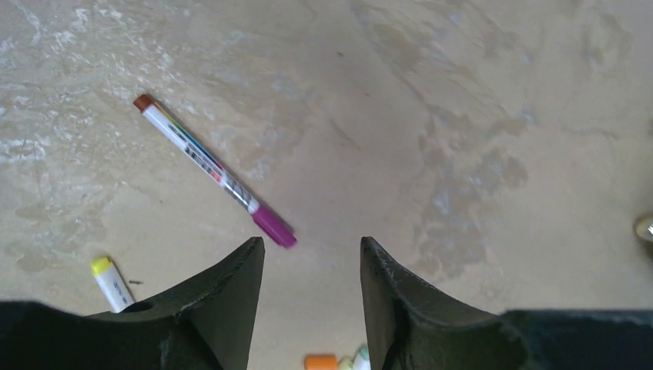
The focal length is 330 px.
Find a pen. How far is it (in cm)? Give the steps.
Position in the image: (171, 129)
Edges: (138, 97), (292, 245)
Size in the image = sqrt((292 - 138)**2 + (245 - 97)**2) = 214 px
Physical size ~ 14.2 cm
Distance = focal length * physical size / size in the image = 330 * 14.2 / 214 = 21.9 cm
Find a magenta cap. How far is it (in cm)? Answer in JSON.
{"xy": [264, 217], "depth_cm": 24.0}
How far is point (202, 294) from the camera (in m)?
0.082
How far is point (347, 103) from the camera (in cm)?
23.4
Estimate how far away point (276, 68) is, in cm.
21.3
